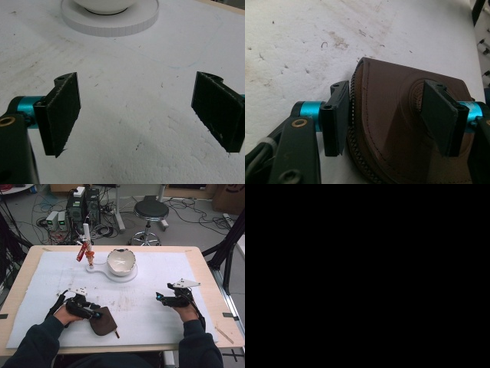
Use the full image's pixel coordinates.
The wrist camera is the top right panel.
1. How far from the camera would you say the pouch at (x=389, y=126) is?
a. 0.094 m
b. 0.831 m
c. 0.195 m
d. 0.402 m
a.
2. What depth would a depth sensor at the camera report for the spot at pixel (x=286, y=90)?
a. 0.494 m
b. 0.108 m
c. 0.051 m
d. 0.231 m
b.
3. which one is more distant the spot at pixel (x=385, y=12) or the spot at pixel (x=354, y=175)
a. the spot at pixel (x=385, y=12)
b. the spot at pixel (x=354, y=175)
a.
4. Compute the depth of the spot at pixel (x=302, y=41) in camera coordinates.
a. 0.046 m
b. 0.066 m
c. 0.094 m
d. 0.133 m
d.
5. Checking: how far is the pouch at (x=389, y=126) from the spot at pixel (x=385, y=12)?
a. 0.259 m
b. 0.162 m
b.
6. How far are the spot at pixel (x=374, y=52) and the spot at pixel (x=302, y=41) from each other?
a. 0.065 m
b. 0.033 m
a.
